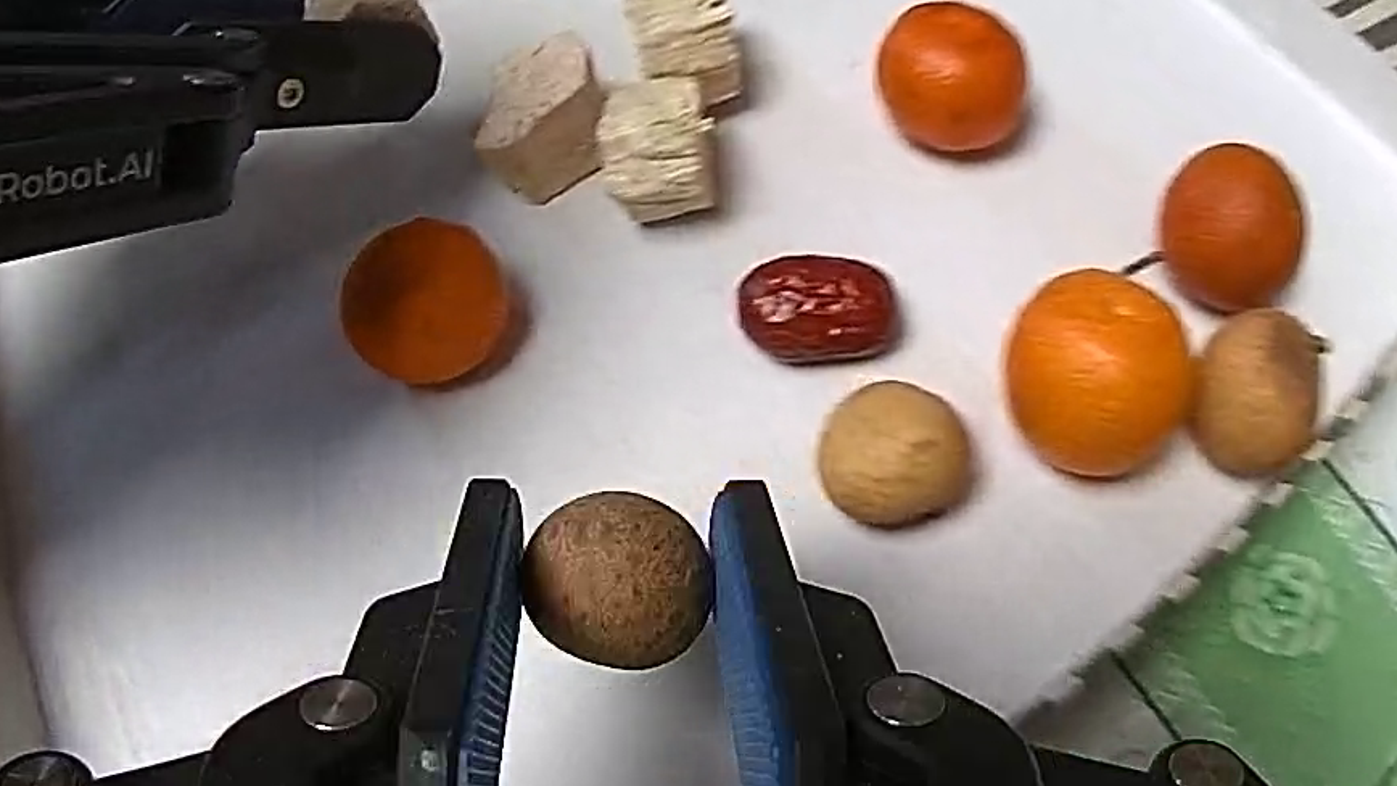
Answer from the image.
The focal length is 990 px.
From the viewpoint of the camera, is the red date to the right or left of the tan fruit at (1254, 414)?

left

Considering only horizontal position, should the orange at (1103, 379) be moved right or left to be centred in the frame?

left

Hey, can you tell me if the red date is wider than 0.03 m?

no

